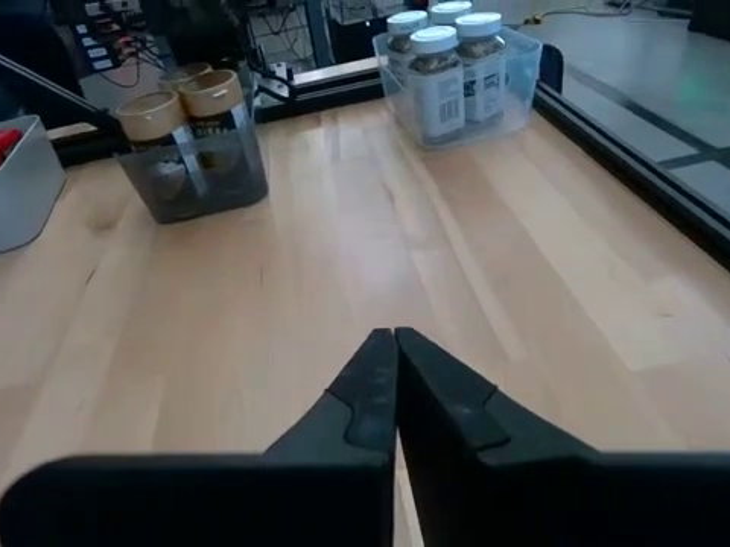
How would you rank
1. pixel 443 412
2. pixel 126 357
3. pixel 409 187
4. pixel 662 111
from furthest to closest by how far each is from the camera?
pixel 662 111
pixel 409 187
pixel 126 357
pixel 443 412

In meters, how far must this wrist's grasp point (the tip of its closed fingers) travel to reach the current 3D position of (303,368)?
0.22

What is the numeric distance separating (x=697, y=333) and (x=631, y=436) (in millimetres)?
87

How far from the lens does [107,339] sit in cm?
36.6

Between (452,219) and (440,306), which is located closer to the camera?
(440,306)

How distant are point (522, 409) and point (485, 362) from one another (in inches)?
9.31

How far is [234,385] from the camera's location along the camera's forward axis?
12.33 inches

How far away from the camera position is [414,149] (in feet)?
1.78

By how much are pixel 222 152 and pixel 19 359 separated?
0.24 meters

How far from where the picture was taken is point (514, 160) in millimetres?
488

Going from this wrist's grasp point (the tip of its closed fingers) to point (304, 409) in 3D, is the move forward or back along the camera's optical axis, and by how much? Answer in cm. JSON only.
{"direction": "forward", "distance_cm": 18.2}

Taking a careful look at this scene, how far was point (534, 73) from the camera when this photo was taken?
0.51 m

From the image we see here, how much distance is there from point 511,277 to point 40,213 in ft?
1.66

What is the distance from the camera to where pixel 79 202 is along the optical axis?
574 millimetres

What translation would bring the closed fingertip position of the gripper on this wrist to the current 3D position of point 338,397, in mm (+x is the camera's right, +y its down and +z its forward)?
(-9, -1, -35)

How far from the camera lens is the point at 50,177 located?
0.59m

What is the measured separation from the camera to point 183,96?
0.45m

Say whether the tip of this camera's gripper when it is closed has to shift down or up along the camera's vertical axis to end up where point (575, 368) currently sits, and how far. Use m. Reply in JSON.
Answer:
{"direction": "down", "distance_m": 0.035}

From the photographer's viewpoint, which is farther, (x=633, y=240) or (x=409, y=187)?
(x=409, y=187)

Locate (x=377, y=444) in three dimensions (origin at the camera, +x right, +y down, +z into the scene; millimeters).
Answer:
(2, 21, 61)

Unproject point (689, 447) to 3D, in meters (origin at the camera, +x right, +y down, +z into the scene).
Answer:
(0.155, 0.083, 0.243)

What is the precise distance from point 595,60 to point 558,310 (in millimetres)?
3372

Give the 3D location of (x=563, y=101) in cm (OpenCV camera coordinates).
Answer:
(21.2, -18.5, 54.3)

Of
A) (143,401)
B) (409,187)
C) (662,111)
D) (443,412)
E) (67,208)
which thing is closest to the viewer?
(443,412)

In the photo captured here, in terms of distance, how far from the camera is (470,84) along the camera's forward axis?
1.648ft

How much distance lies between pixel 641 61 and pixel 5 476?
11.574 ft

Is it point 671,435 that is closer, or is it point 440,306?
point 671,435
